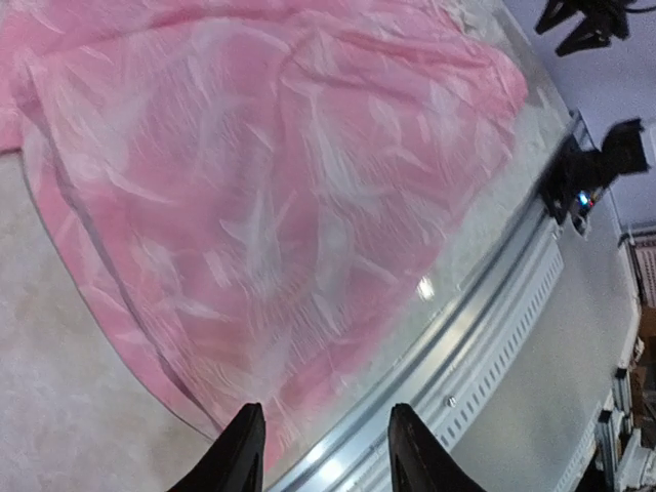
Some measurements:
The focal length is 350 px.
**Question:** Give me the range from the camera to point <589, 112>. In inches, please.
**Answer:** 20.7 inches

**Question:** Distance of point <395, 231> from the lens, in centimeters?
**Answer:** 28.9 centimeters

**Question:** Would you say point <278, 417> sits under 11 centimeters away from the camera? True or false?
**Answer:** false

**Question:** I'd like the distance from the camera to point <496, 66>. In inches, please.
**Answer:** 16.0 inches

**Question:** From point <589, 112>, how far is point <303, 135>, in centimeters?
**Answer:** 63.0 centimeters

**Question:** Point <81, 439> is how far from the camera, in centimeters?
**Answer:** 16.4 centimeters

